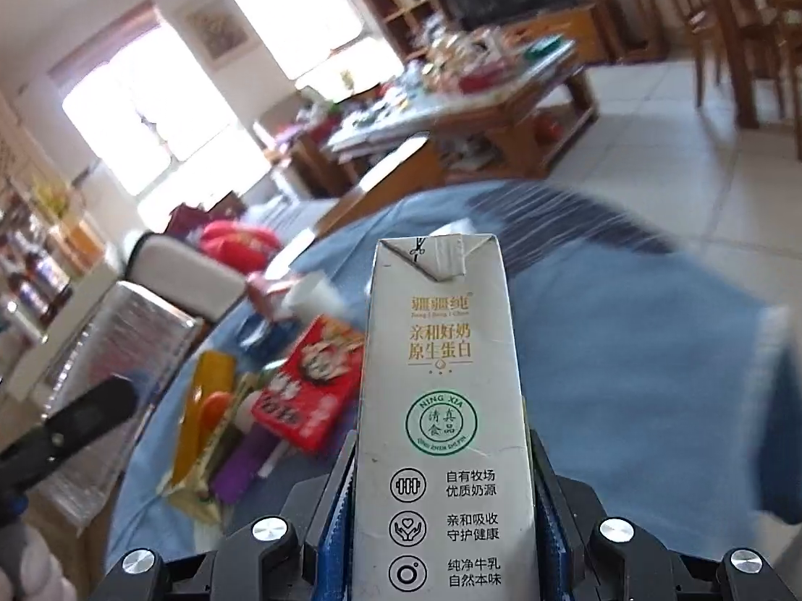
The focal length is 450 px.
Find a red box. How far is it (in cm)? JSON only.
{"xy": [308, 395], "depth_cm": 28.2}
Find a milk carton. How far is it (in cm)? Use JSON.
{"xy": [446, 450], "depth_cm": 10.4}
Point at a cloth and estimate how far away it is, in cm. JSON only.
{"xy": [638, 363], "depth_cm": 22.3}
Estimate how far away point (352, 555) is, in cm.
9.2
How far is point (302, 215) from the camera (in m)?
1.969
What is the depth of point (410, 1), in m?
3.289
